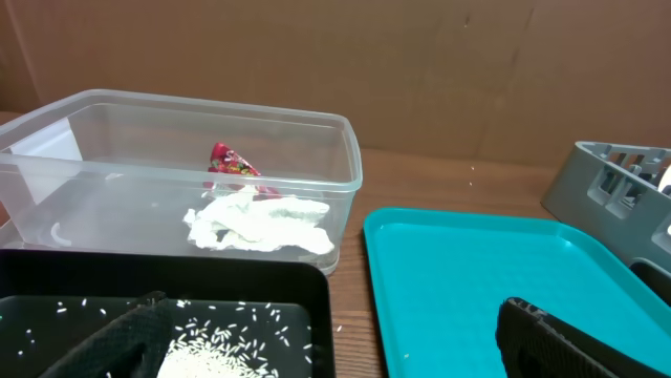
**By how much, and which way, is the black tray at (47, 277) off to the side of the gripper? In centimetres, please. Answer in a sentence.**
That's 22.7 centimeters left.

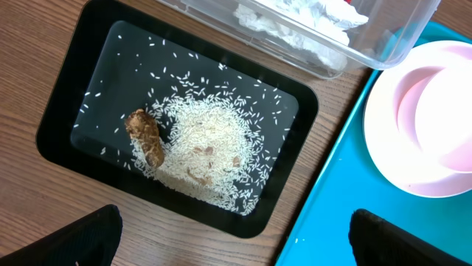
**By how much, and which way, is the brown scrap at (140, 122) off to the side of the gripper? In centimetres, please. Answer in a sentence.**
That's 10.8 centimeters left.

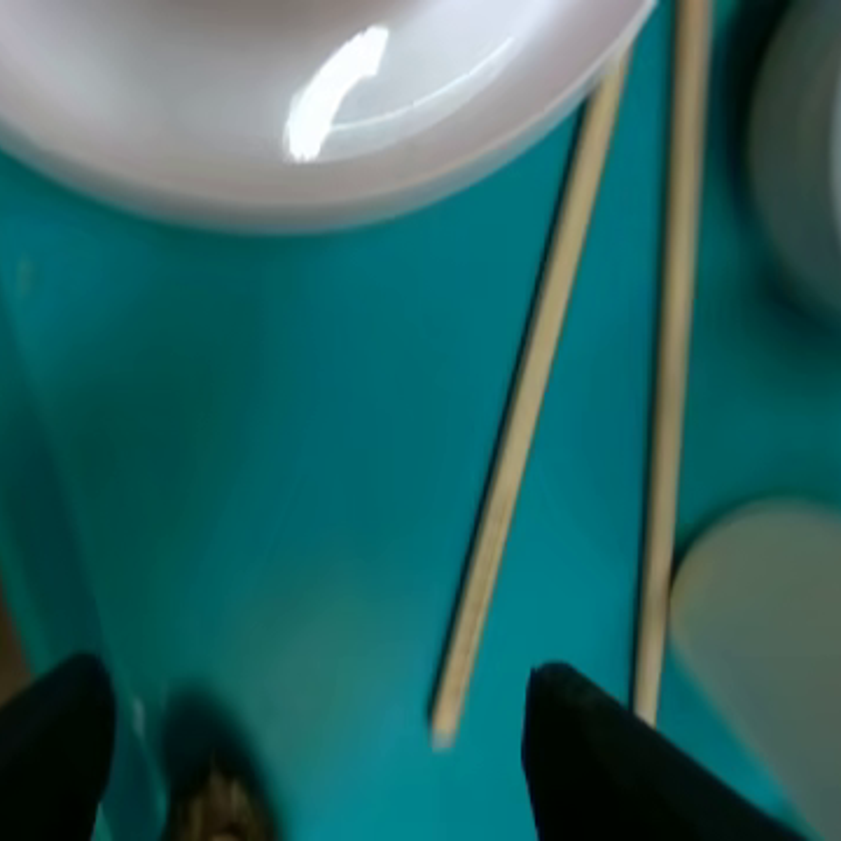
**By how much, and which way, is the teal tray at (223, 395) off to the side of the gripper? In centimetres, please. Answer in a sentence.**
That's 2.4 centimeters left.

